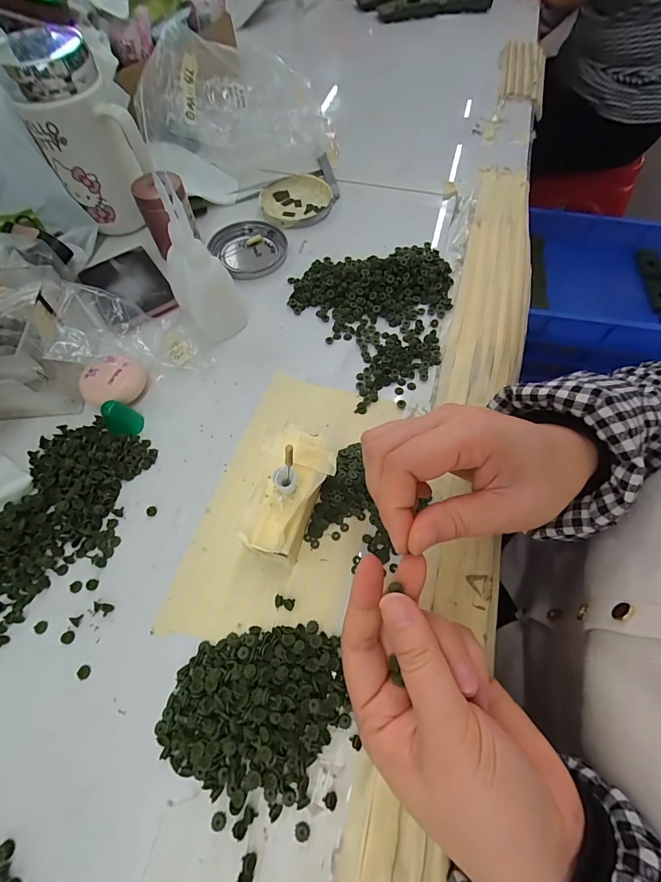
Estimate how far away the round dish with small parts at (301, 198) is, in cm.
41.7
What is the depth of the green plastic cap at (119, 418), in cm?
28.3
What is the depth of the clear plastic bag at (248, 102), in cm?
42.9
